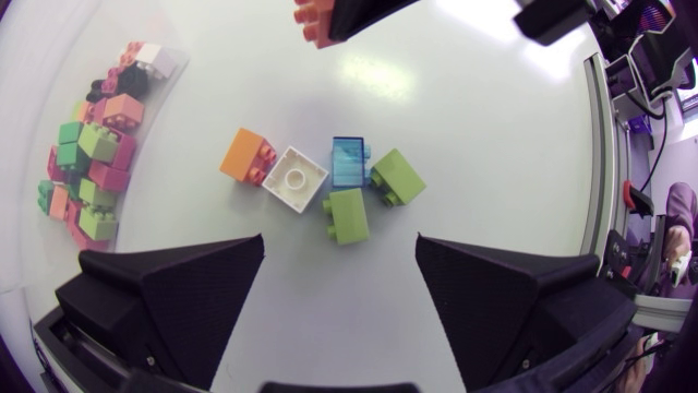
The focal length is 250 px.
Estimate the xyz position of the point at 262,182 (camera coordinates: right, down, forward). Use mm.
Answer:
(-54, 3, 170)

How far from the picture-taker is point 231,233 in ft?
0.56

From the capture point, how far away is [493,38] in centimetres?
20.3

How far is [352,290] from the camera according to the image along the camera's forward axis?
167 mm

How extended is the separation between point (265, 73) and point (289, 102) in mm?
36

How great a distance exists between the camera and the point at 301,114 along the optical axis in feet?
0.60

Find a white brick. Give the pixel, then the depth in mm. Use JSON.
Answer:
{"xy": [295, 178], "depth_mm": 158}

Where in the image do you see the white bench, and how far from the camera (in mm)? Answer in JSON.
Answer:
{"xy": [480, 120], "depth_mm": 188}

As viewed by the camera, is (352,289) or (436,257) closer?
(436,257)

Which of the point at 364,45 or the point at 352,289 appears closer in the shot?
the point at 352,289

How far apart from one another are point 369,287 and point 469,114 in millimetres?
165

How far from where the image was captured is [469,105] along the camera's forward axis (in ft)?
0.62

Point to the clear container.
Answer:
(173, 74)

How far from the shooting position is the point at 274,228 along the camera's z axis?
0.17m

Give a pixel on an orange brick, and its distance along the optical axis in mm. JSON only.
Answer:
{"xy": [245, 155], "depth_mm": 148}

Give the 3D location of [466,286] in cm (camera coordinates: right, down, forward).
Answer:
(4.0, 3.4, 6.4)

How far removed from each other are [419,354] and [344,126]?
0.20 meters

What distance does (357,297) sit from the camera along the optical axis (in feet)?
0.55

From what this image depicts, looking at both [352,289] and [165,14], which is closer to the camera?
[352,289]

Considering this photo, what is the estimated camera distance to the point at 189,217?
0.17 m

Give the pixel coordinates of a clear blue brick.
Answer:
(349, 162)

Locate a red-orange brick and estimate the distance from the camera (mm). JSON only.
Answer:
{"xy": [320, 16], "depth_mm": 101}

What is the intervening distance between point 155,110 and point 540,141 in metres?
0.38
